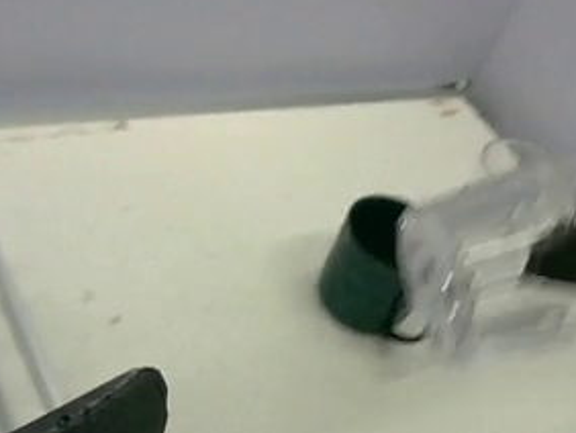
The depth of point (501, 82) minus the depth of point (115, 411) comes out to 34.1 inches.
The depth of point (413, 166) minus the depth of point (97, 360) comes out to 11.0 inches.
The depth of point (509, 109) minus the depth of point (530, 219) comes out to 28.1 inches.
The distance separating point (530, 219) and point (362, 250) is roughly 12.5 inches.
Point (362, 250) lies at roughly 23.8 inches from the camera.
The 3D distance between point (501, 82) and point (97, 360) comes to 25.8 inches.
The distance from point (413, 166) to point (115, 411) is 28.7 inches.
